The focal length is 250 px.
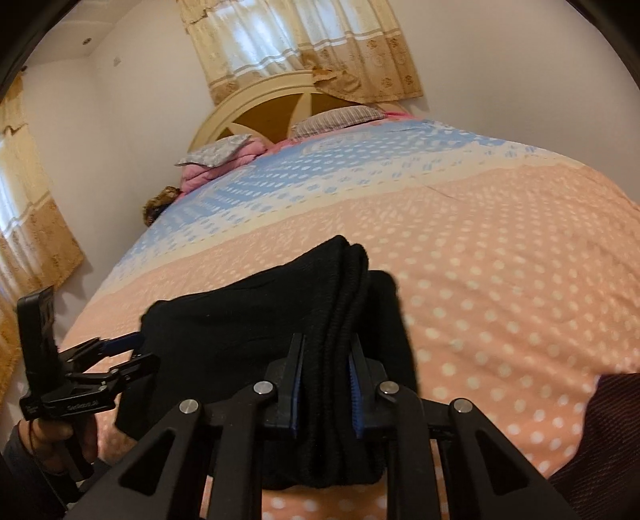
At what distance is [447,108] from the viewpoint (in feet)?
4.666

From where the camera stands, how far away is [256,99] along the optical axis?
141.3cm

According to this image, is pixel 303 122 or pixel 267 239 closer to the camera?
pixel 267 239

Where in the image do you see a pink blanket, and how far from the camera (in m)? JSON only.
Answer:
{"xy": [208, 173], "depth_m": 1.285}

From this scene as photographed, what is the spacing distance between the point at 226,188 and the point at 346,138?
53.7 centimetres

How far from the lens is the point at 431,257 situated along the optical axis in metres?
0.195

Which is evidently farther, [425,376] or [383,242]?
[383,242]

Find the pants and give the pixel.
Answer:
(239, 321)

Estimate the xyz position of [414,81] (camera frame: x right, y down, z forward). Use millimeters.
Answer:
(673, -1413, 1287)

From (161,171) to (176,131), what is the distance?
1.278ft

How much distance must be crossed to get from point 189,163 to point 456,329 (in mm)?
1681

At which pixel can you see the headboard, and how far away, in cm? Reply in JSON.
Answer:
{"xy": [260, 103], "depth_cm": 143.3}

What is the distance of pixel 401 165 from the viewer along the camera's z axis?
463mm

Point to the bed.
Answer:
(501, 280)

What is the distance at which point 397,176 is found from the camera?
416 mm

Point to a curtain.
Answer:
(304, 43)

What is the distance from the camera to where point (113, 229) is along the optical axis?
139.0cm

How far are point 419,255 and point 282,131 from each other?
5.753ft

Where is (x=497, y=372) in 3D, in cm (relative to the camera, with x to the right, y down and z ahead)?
(9.8, 5.5, 10.4)

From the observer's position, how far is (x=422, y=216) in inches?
10.05

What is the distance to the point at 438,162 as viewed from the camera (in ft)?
1.367

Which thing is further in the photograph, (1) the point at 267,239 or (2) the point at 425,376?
(1) the point at 267,239
